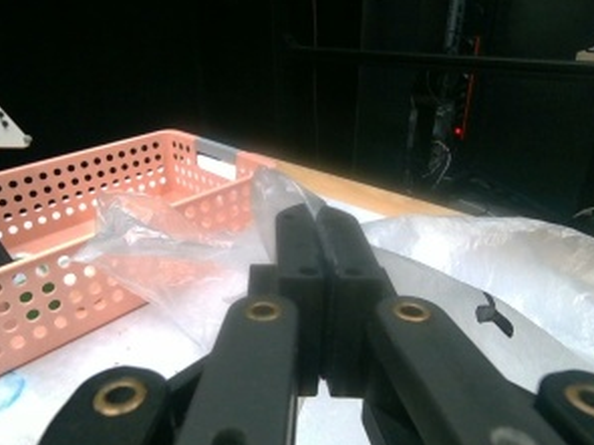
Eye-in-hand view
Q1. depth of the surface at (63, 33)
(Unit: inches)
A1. about 40.5 in

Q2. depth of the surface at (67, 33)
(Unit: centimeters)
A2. about 103.8 cm

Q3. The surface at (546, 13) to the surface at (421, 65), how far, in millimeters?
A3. about 955 mm

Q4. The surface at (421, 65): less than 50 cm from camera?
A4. no

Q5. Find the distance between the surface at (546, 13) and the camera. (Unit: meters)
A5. about 1.681 m

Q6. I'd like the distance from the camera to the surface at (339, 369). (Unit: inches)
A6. about 3.3 in

